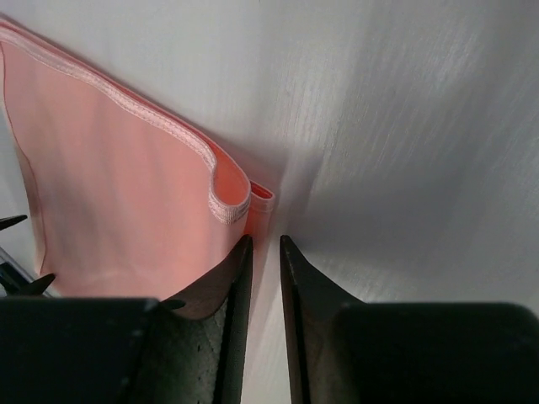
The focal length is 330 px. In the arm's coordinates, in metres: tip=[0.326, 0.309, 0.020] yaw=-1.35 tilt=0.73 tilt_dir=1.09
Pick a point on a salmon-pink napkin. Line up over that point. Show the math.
Salmon-pink napkin: pixel (141, 204)
Going straight down, the gripper lands at: (265, 240)
Gap right in the image: about -0.088 m
Gap up in the image: about -0.004 m
Image right, in the arm's axes = (cos(yaw), sin(yaw)) = (cos(-1.35), sin(-1.35)) = (0.219, -0.976)
Image up, in the arm's axes = (-sin(yaw), cos(yaw)) = (0.976, 0.219)
Move = gap right * image right + gap up * image up = -0.088 * (0.219, -0.976) + (-0.004) * (0.976, 0.219) = (-0.023, 0.085) m
Goal = tip + move = (0.326, 0.309) + (-0.023, 0.085) = (0.303, 0.394) m
Length of the move = sqrt((-0.023)^2 + 0.085^2) = 0.088 m
Lined up already (within 0.02 m)? 0.088 >= 0.02, so no
